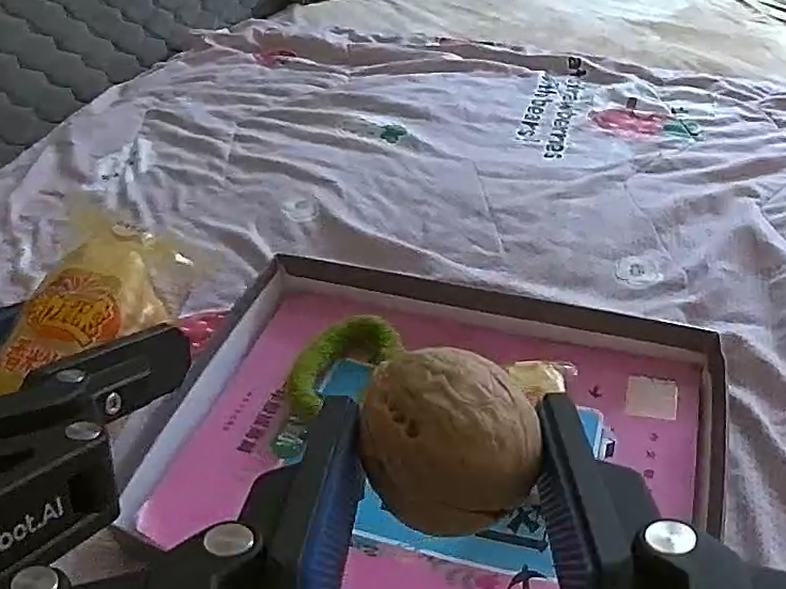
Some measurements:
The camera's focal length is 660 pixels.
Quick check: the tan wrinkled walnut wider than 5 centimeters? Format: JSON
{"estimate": false}
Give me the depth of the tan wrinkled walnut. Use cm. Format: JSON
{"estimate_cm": 10.2}
